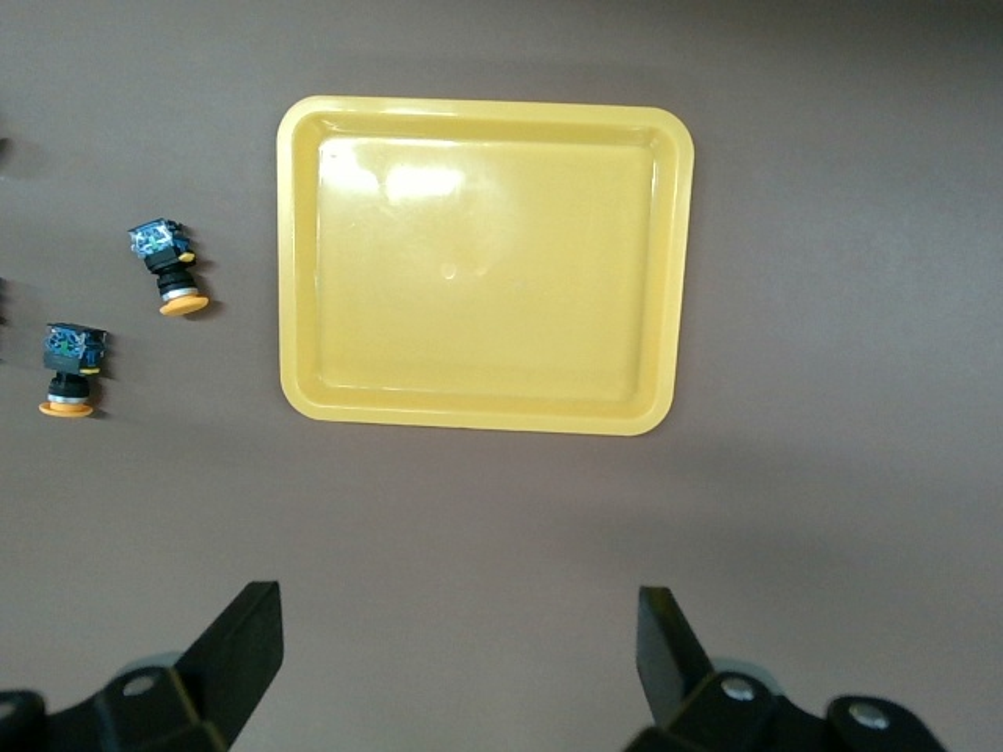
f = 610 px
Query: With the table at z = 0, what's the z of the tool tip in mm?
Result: The tips are 381 mm up.
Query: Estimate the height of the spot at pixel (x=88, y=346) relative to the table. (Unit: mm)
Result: It's 20 mm up.
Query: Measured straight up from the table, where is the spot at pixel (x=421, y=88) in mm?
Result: It's 0 mm up.
